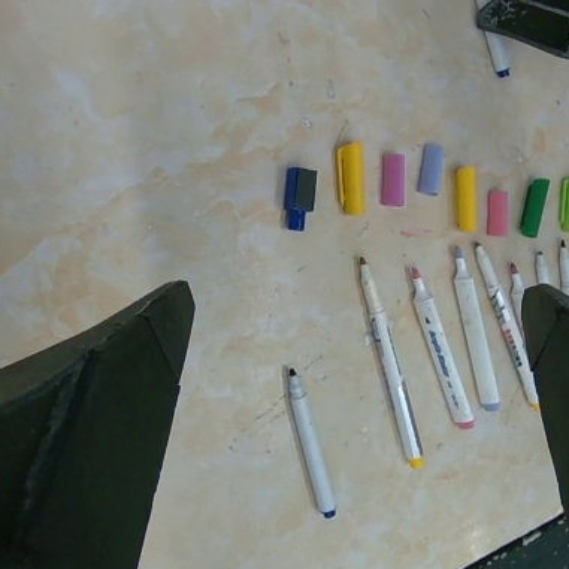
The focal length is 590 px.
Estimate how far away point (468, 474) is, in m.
0.382
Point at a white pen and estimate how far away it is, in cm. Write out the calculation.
Position in the image: (375, 312)
Edges: (361, 259), (418, 468)
Size in the image = √((418 − 361)² + (468 − 259)²) = 217 px
Physical size ≈ 13.2 cm
Distance from the camera = focal length × physical size / size in the image = 590 × 13.2 / 217 = 35.9 cm
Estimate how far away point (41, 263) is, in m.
0.253
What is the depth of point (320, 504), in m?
0.317
